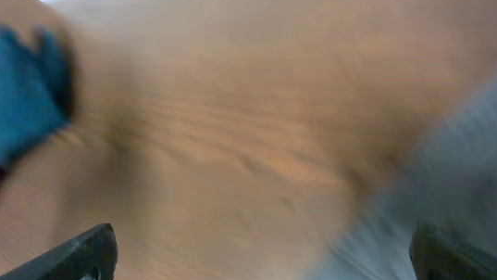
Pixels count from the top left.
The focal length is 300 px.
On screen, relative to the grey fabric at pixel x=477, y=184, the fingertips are lower.
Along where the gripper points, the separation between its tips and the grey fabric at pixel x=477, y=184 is 6.8 centimeters.
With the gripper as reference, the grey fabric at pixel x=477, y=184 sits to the right.
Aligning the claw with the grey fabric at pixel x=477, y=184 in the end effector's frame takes 11.9 centimeters to the right and 2.1 centimeters down.
